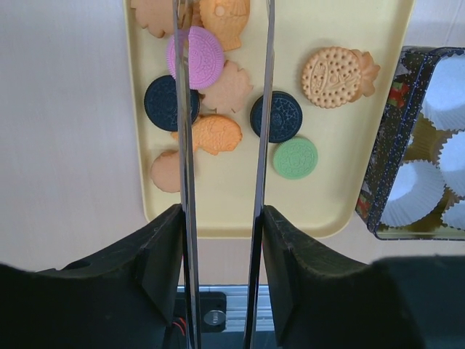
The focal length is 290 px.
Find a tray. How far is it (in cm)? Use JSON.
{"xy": [318, 201], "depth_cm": 30.9}
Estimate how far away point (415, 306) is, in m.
0.031
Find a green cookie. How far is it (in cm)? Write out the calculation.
Pixel: (296, 155)
Edge pixels: (273, 158), (317, 158)
Apparent size = 317 - 273 = 44 px
Actual size ≈ 4.3 cm
Distance from the camera = focal length × actual size / apparent size = 290 × 4.3 / 44 = 28.3 cm
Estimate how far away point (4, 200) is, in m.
0.287
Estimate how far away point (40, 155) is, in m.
0.267
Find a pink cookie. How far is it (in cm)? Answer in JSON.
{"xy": [205, 49], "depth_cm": 21.5}
